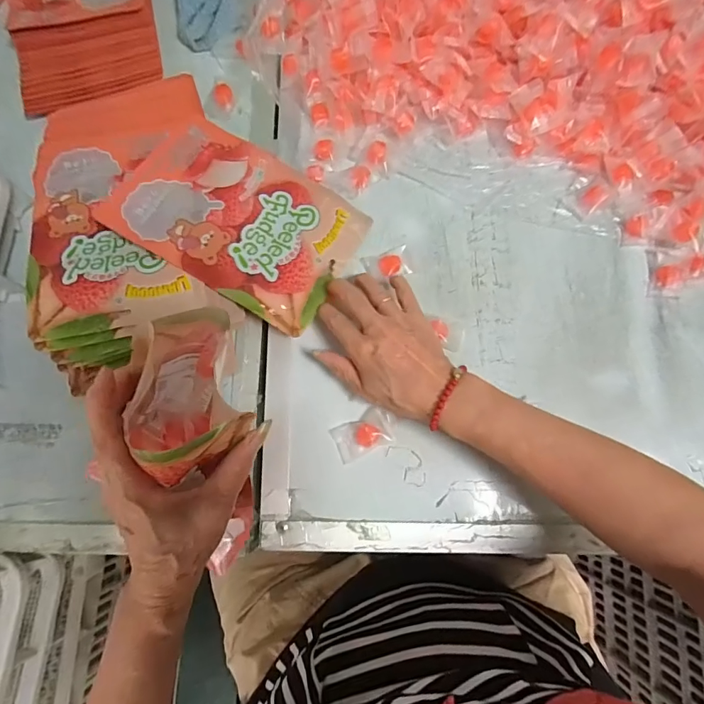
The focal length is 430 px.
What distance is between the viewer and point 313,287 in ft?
1.353

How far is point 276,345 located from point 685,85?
0.469 metres

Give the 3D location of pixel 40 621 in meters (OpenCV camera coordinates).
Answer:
(-0.380, 0.328, 0.525)

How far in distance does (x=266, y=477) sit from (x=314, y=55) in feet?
1.406

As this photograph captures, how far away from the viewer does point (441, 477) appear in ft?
1.286

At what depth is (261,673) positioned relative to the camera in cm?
43.4

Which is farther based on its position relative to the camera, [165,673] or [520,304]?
[520,304]

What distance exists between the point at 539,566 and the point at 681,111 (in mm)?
480

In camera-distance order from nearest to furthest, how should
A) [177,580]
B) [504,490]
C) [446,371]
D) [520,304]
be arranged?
[177,580] → [446,371] → [504,490] → [520,304]

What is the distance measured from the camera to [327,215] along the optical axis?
1.425 ft

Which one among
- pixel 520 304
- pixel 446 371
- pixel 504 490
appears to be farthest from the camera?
pixel 520 304

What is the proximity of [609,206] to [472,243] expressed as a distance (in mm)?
149

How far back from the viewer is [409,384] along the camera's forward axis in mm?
349

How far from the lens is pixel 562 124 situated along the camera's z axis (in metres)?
0.439

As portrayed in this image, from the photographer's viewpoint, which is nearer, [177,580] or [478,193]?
[177,580]

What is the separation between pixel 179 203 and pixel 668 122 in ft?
1.632

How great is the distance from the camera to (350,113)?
457mm

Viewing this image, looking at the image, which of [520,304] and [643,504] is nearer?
[643,504]

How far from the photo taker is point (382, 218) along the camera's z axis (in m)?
0.449

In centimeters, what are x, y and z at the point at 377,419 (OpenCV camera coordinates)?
(2.4, 6.2, 39.7)

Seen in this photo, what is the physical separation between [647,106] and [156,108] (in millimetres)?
493

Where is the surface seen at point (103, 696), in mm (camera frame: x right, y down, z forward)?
(-148, 205, 256)

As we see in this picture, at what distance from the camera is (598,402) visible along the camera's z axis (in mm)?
411
